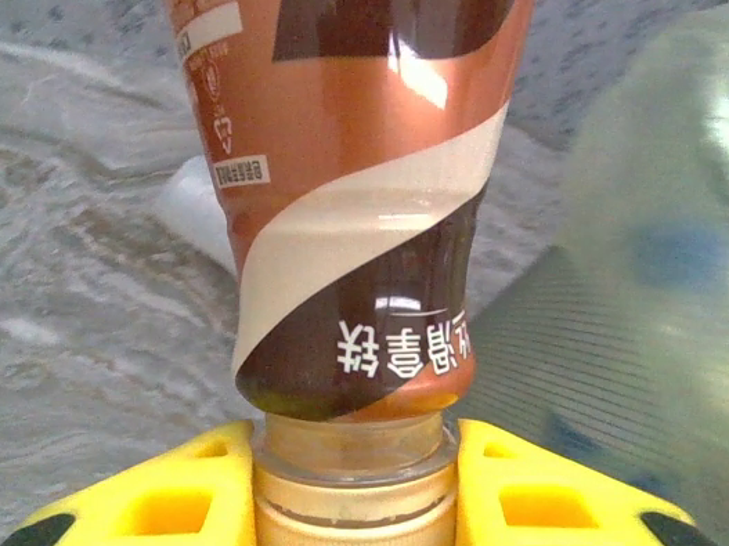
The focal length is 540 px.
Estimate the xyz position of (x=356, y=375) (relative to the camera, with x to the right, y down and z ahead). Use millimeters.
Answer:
(-1, 13, 68)

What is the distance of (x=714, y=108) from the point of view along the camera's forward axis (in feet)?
0.513

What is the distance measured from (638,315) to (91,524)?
145mm

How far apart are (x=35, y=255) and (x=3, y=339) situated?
0.195ft

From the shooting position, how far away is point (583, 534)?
60 millimetres

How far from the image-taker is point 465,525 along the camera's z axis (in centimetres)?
7.1

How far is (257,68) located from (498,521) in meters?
0.059

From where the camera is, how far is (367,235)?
66 mm

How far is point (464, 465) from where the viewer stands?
7.7 cm

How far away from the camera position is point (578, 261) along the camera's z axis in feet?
0.631

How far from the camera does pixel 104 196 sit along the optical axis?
375mm

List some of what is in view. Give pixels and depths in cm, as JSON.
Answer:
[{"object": "bottle", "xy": [365, 172], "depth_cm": 6.4}]

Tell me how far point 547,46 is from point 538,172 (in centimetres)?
15.1

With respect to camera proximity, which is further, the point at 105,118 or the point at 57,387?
the point at 105,118

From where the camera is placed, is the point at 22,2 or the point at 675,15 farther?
the point at 675,15

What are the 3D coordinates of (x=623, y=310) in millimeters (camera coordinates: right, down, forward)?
(76, 11, 163)

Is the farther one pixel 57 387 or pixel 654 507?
pixel 57 387

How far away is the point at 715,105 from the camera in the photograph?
0.514 ft
